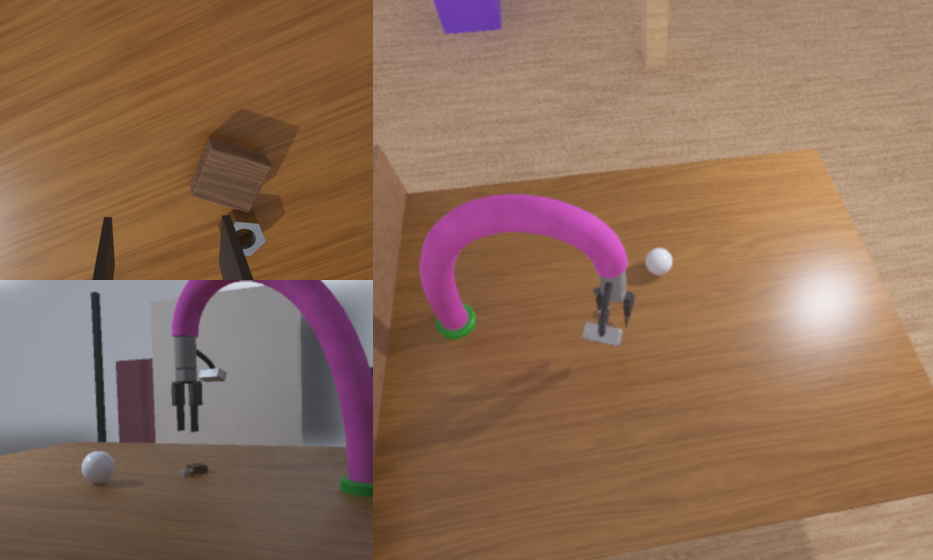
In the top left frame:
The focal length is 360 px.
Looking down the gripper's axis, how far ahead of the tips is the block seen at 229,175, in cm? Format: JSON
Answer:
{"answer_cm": 7.2}
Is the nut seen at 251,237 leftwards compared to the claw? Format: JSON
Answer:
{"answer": false}
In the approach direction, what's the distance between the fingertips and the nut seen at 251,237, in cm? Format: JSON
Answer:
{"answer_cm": 8.3}
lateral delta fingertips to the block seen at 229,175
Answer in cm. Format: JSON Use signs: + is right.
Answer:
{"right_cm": 4.1}
